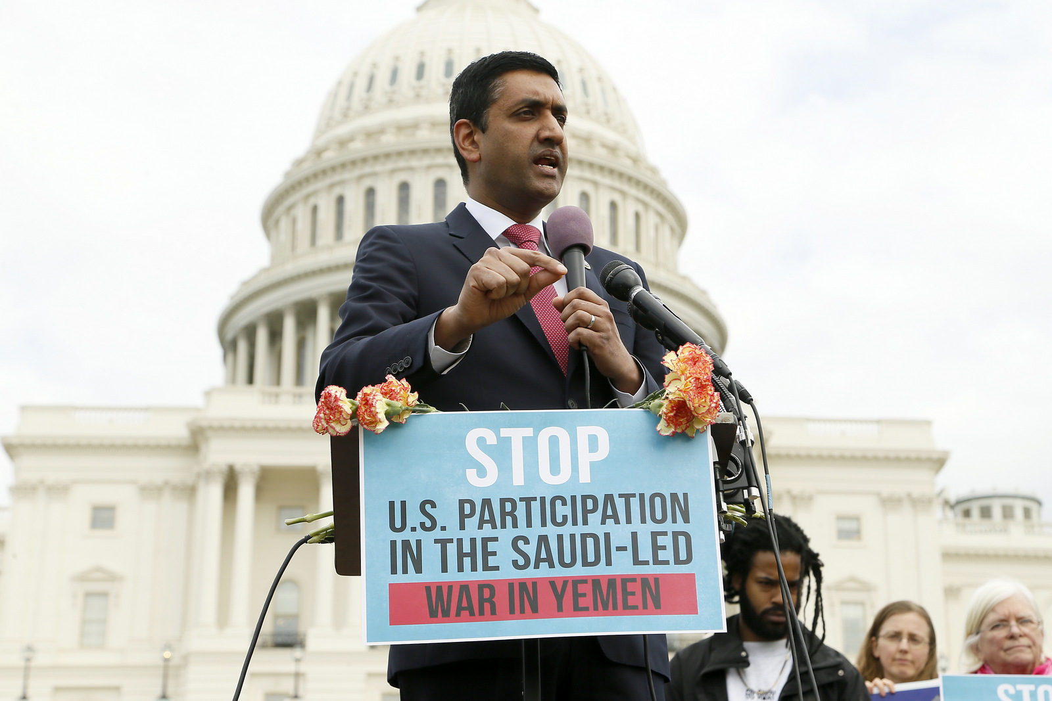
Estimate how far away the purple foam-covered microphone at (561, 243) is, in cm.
363.1
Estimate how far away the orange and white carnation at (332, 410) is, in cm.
298.0
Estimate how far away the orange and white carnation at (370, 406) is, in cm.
294.7
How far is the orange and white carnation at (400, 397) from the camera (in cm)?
296.5
